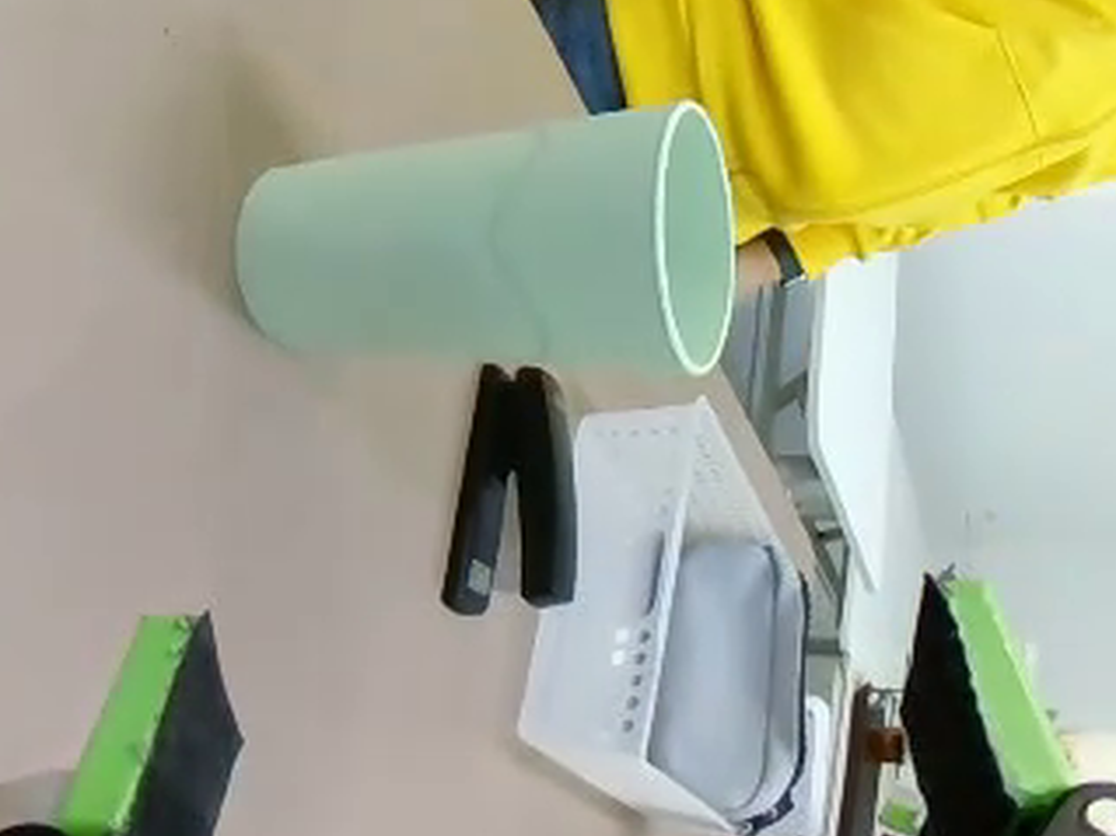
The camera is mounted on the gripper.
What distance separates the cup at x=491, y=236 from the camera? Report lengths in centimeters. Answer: Depth: 38.9 centimeters.
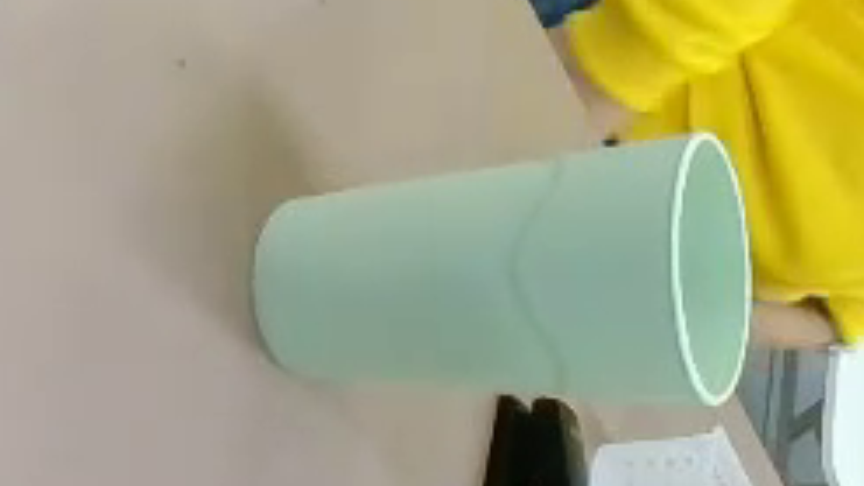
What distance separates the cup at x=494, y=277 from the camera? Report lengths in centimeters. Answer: Depth: 39.3 centimeters.
